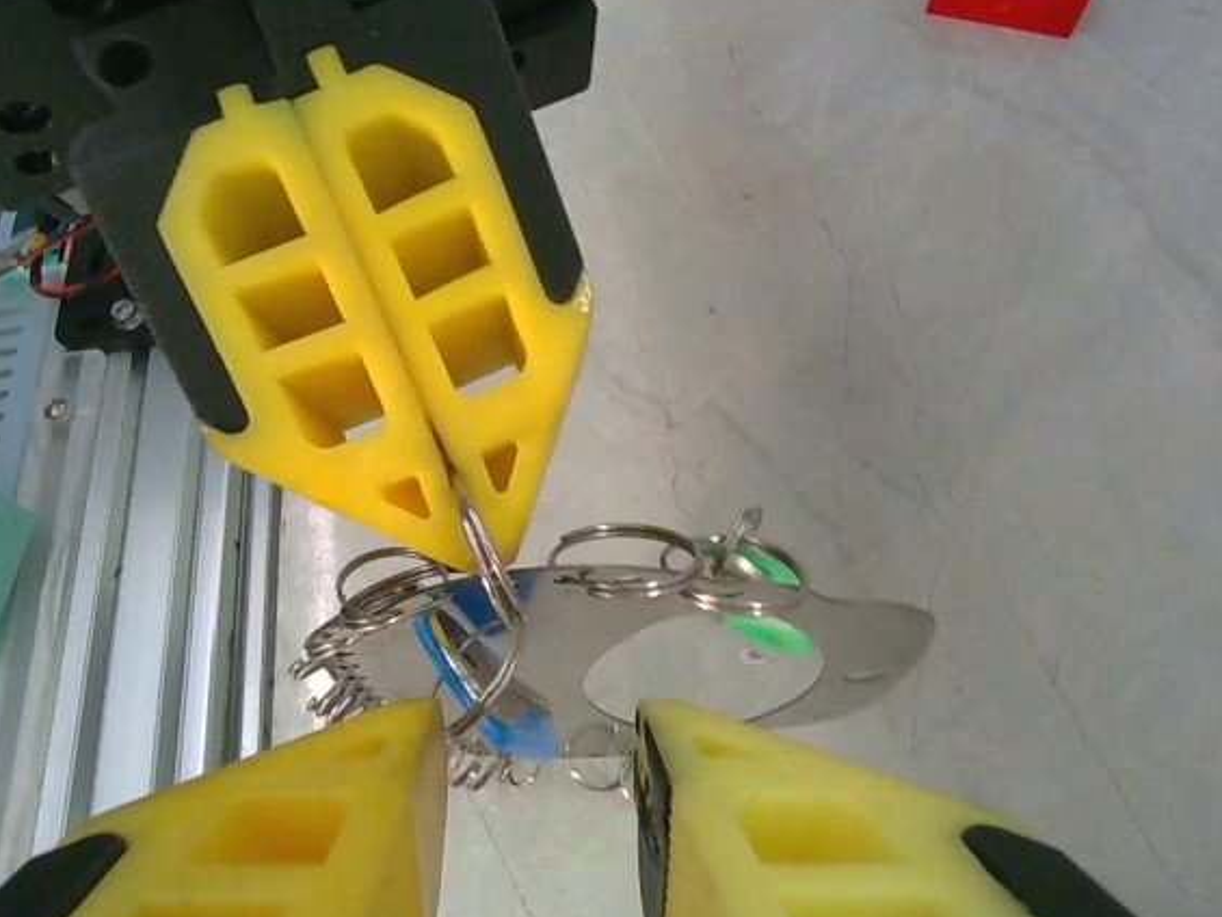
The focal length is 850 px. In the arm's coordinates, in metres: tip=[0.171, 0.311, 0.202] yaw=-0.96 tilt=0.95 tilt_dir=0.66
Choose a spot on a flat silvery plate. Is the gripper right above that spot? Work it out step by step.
Flat silvery plate: at (710, 671)
Spot straight below the gripper: (584, 827)
Offset right in the image ≈ 0.043 m
Offset up in the image ≈ 0.046 m
Image right, in the arm's axes = (cos(yaw), sin(yaw)) = (cos(-0.96), sin(-0.96)) = (0.574, -0.819)
Image up, in the arm's axes = (-sin(yaw), cos(yaw)) = (0.819, 0.574)
Move = offset right × image right + offset up × image up = 0.043 × (0.574, -0.819) + 0.046 × (0.819, 0.574) = (0.062, -0.009) m
Goal = tip + move = (0.171, 0.311) + (0.062, -0.009) = (0.233, 0.302) m
Length of the move = √(0.062² + (-0.009)²) = 0.063 m
Lined up (within 0.02 m)? 0.063 ≥ 0.02, so no
